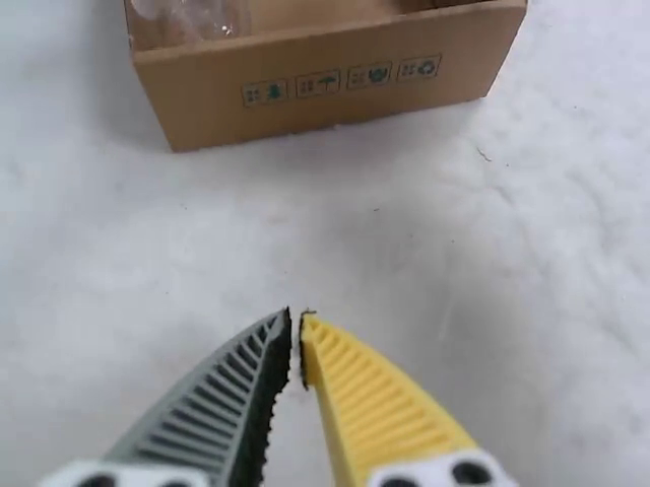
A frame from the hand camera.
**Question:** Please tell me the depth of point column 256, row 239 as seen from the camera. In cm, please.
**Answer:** 19.4cm

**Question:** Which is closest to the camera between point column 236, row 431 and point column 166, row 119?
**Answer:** Point column 236, row 431

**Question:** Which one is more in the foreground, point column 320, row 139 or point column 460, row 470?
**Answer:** Point column 460, row 470

